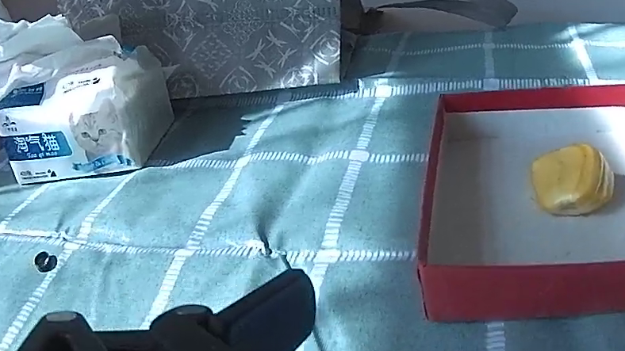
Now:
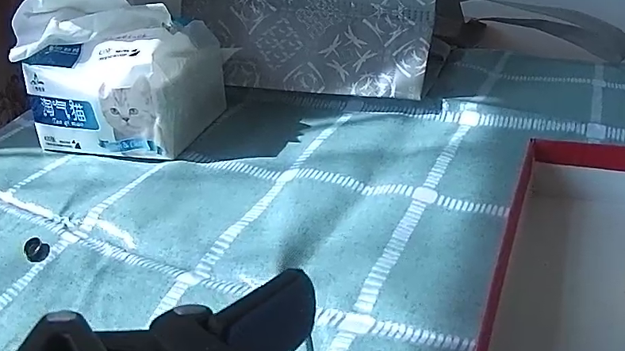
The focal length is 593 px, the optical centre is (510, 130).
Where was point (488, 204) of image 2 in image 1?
[411, 154]
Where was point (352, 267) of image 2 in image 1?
[313, 216]
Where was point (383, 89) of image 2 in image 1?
[307, 79]
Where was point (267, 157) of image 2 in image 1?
[221, 150]
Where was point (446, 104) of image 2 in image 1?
[362, 83]
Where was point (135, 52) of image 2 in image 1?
[96, 80]
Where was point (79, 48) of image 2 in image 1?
[43, 86]
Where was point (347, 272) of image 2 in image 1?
[311, 221]
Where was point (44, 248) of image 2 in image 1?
[51, 259]
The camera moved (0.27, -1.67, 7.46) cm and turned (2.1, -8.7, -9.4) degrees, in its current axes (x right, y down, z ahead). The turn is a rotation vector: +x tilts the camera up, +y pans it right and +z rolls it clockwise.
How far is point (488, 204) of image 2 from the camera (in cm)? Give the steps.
In image 1: (411, 154)
Lens distortion: small
Without the rotation = (411, 154) rotated by (-2.1, 8.7, 9.4) degrees = (497, 166)
Disparity in y = 166 − 204 = -38 px
Pixels from centre = 166 − 130 = 36 px
Depth = (focal length × move down − pixels from centre × move ahead) ÷ disparity = (593 × (-1.67) − 36 × 7.46) ÷ (-38) = (-990.31 − 268.56) ÷ (-38) = -1258.87 ÷ (-38) = 33.1 cm
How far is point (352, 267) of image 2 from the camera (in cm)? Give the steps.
In image 1: (313, 216)
Lens distortion: too large to triangulate
Depth ≈ 26.7 cm
